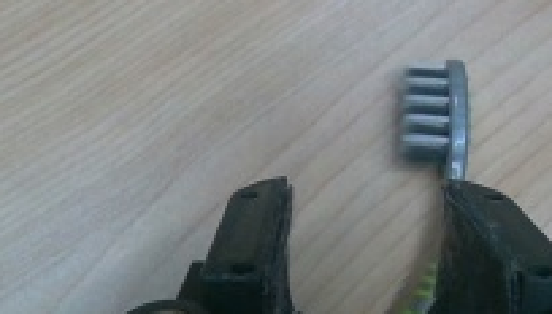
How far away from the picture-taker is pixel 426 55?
0.552ft

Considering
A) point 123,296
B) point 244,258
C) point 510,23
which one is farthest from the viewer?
point 510,23

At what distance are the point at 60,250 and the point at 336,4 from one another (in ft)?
0.34

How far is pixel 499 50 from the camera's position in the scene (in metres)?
0.17

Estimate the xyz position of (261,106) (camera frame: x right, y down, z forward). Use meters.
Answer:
(-0.004, -0.013, 0.164)

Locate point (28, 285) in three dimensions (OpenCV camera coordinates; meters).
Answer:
(-0.062, 0.033, 0.149)

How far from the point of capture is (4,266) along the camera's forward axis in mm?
151

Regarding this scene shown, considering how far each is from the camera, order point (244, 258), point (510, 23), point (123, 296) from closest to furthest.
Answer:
point (244, 258)
point (123, 296)
point (510, 23)

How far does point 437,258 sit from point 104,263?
85 mm

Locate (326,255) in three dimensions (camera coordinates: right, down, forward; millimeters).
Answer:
(13, 25, 149)

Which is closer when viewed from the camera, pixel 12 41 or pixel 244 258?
pixel 244 258

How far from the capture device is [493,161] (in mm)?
156

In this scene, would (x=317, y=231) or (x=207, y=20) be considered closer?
(x=317, y=231)

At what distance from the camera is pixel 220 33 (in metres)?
0.17

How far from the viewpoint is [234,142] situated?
6.34 inches

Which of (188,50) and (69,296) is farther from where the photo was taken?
(188,50)

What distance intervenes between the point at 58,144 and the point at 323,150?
0.234 ft

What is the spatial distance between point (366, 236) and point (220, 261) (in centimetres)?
7.7

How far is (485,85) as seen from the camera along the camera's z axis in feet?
0.54

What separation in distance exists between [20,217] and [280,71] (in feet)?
0.26

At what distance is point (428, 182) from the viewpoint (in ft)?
0.51

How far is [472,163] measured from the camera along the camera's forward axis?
156mm
